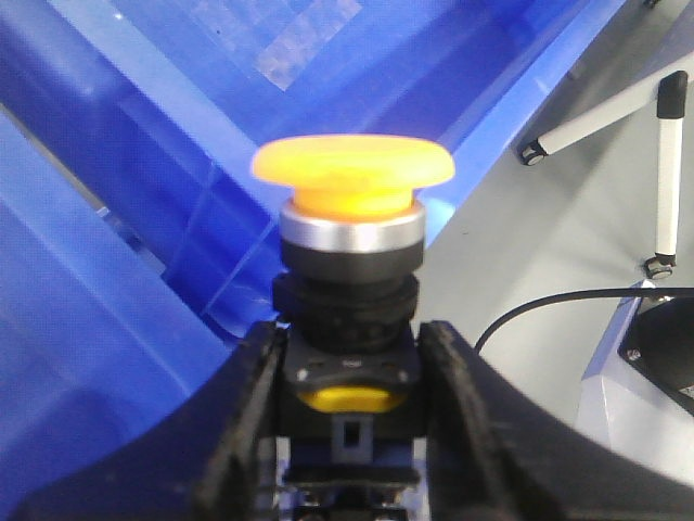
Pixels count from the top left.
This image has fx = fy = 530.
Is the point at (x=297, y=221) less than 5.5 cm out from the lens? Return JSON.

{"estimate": false}

